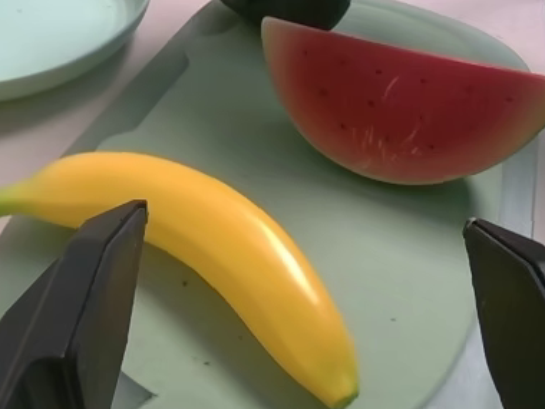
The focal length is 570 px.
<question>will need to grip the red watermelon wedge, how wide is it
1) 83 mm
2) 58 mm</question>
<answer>2) 58 mm</answer>
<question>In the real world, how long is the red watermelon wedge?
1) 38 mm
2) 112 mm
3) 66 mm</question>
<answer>2) 112 mm</answer>
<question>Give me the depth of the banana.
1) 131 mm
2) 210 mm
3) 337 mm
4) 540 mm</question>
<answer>2) 210 mm</answer>
